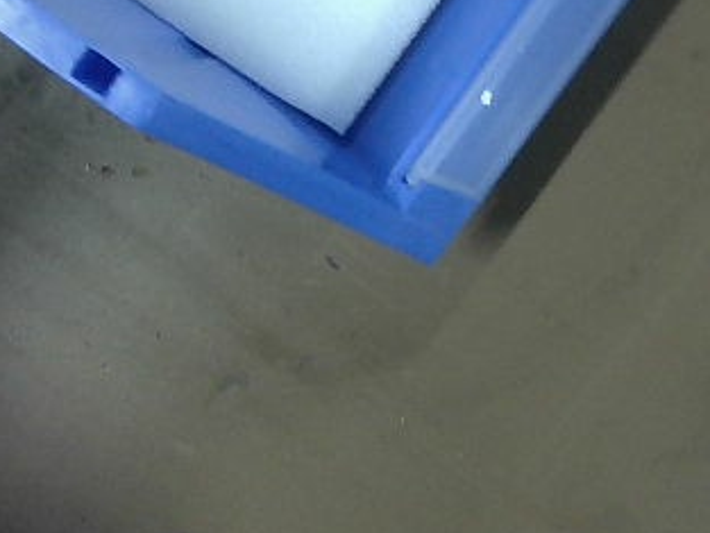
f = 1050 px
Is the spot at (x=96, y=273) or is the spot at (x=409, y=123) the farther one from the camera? the spot at (x=96, y=273)
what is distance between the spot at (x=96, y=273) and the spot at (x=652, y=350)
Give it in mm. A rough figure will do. 220 mm
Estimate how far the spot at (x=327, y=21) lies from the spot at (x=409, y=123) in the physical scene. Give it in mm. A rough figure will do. 62 mm
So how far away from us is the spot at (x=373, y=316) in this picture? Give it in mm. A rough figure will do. 416 mm
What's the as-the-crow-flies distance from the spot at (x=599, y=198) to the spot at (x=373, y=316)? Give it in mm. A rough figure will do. 100 mm
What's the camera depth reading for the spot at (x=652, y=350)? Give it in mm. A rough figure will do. 413 mm
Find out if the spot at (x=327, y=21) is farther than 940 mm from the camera no
